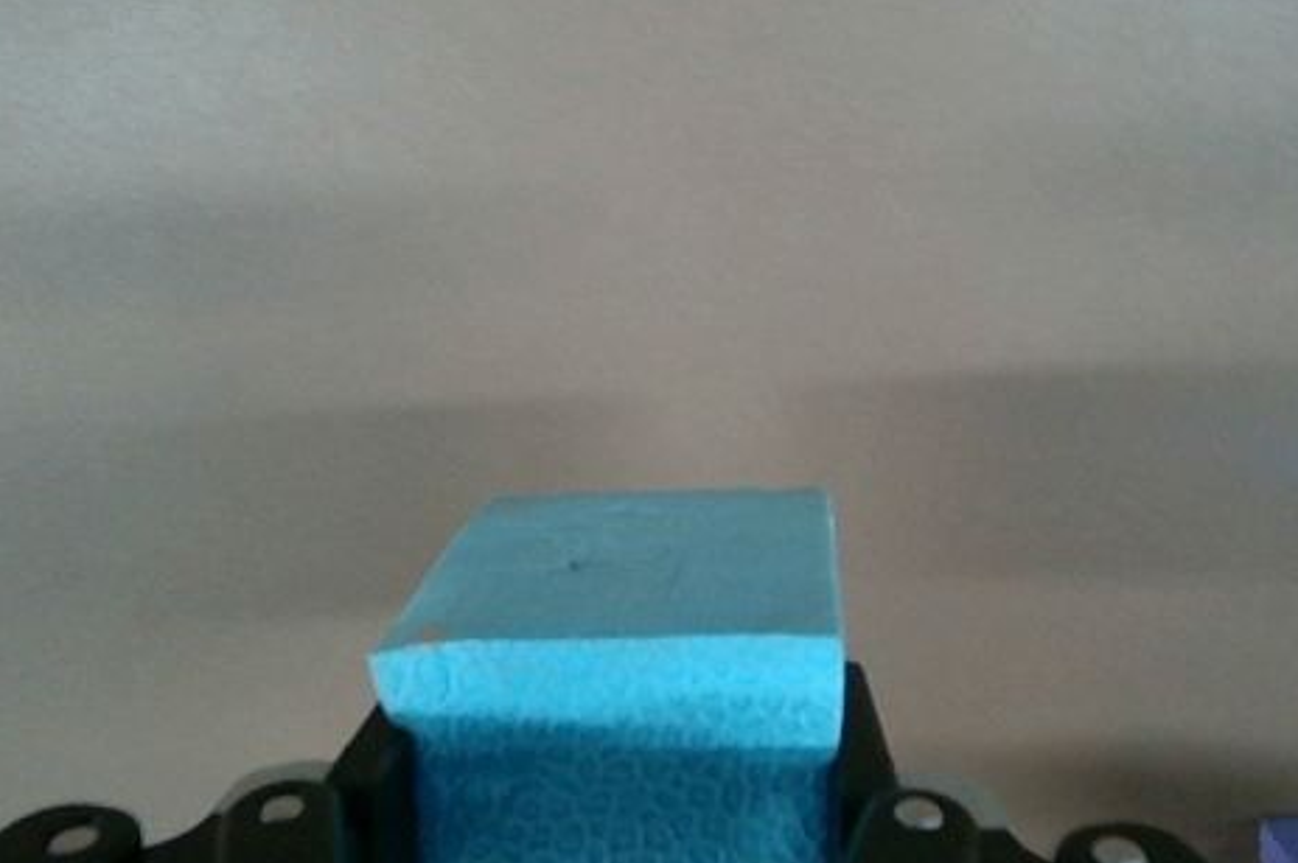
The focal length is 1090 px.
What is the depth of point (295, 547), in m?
0.337
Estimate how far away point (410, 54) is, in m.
0.303
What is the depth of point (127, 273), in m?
0.322
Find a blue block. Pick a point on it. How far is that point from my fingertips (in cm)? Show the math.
Where the fingertips would meet: at (633, 747), depth: about 16.4 cm
Blue block: at (609, 668), depth: about 13.1 cm
Forward = object depth - fingertip depth = 13.1 - 16.4 = -3.3 cm
Right of the fingertips: about -0.1 cm
Down from the fingertips: about -2.2 cm
Distance = sqrt(forward^2 + right^2 + down^2) = sqrt((-3.3)^2 + (-0.1)^2 + (-2.2)^2) = 4.0 cm
